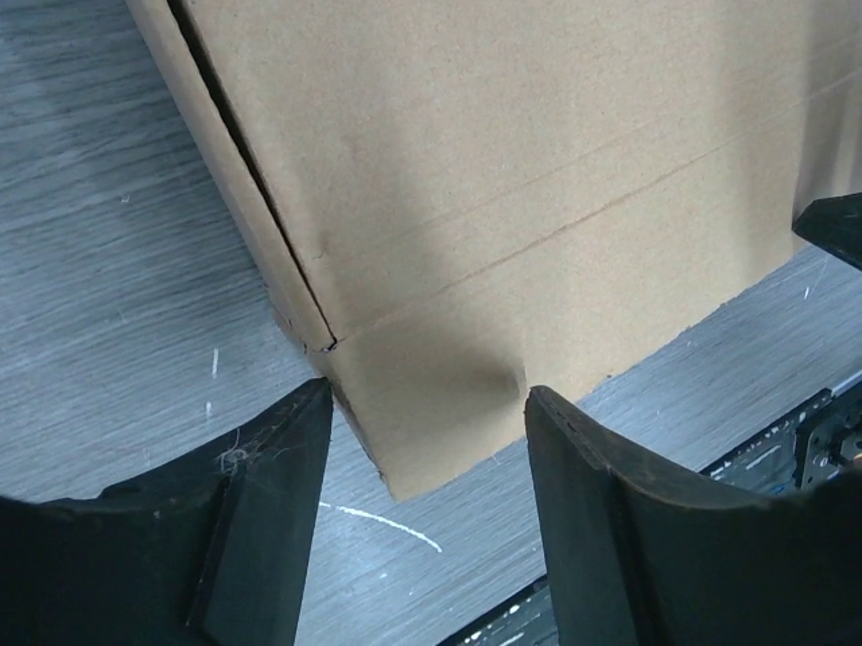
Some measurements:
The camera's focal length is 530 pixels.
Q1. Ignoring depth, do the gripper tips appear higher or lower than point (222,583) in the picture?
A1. The gripper tips are higher in the picture.

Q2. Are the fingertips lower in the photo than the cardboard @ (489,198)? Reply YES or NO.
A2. YES.

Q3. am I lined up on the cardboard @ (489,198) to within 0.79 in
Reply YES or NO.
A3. NO.

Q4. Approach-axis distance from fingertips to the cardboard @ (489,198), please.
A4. Roughly 1.0 in ahead of the tips.

